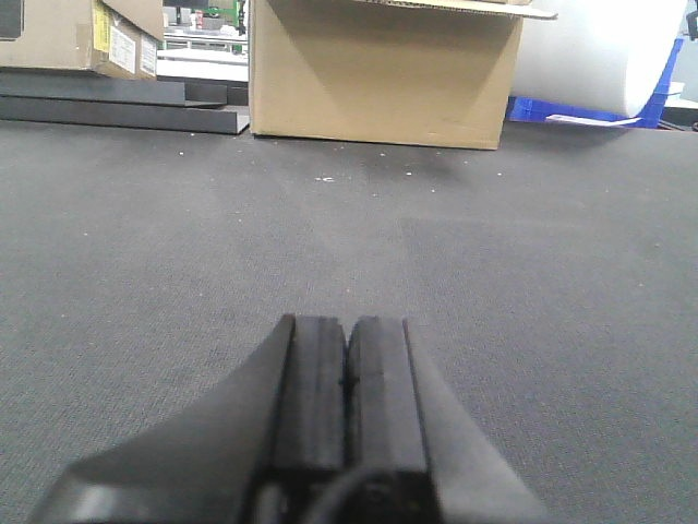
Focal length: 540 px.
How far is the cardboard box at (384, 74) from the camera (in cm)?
90.4
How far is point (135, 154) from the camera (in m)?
0.779
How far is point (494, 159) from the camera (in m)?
0.897
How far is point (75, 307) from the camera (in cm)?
38.5
